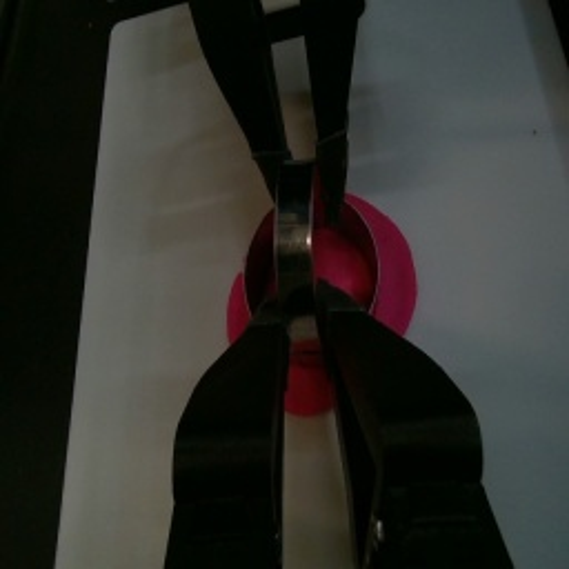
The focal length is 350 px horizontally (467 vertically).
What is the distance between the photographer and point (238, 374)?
9.2 cm

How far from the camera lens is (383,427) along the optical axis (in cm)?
7.2

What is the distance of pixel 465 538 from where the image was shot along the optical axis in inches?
2.51

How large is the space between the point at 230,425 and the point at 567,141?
167mm

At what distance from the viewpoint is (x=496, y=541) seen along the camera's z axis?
64mm

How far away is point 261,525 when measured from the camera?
0.067 m

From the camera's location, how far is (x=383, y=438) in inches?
2.82

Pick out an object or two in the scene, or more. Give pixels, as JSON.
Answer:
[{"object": "dough", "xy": [383, 276]}]

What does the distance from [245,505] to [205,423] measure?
1.5 centimetres

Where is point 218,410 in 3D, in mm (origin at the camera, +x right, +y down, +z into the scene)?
(-15, 21, 77)

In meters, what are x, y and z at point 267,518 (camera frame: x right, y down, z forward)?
(-0.003, 0.035, 0.068)

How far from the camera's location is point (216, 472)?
0.070m

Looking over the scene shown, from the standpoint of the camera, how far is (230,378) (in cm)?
8.9
